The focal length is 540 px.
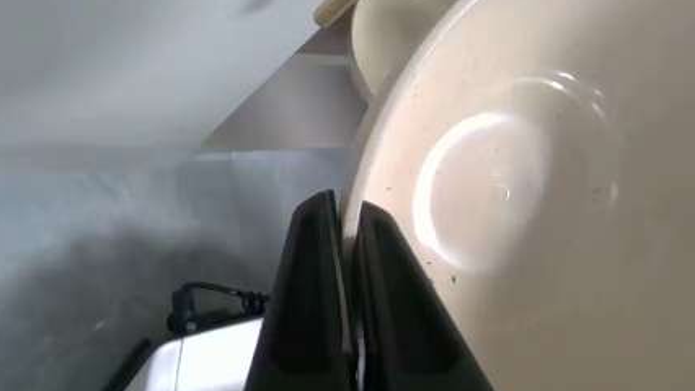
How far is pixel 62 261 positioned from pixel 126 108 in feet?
1.230

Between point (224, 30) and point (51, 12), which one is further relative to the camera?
point (224, 30)

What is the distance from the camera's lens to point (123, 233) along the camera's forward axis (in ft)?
2.321

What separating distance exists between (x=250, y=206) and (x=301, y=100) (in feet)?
0.624

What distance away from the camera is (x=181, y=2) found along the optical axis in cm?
25.6

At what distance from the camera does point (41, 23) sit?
0.796 ft

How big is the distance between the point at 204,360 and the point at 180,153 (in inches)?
8.75

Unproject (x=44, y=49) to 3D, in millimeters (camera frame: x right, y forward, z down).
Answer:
(-158, 269, -76)

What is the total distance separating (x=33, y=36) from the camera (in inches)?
9.99

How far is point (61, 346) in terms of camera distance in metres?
0.641

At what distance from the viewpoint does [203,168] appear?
2.593ft

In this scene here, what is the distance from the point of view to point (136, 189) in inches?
28.63

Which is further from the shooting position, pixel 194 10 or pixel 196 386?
pixel 196 386

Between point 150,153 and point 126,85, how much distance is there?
210mm

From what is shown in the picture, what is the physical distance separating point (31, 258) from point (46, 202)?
0.074 metres

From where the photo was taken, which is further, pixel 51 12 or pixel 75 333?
pixel 75 333

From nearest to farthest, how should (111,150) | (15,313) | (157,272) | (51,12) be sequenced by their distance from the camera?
(51,12), (111,150), (15,313), (157,272)

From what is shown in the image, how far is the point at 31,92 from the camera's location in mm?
318

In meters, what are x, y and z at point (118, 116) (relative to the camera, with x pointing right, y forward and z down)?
(-0.177, 0.399, -0.061)

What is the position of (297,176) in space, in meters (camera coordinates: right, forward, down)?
(-0.085, 0.875, -0.029)

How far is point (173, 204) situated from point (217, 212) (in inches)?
2.69

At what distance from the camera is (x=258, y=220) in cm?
82.7

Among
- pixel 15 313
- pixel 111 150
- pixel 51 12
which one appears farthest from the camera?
pixel 15 313
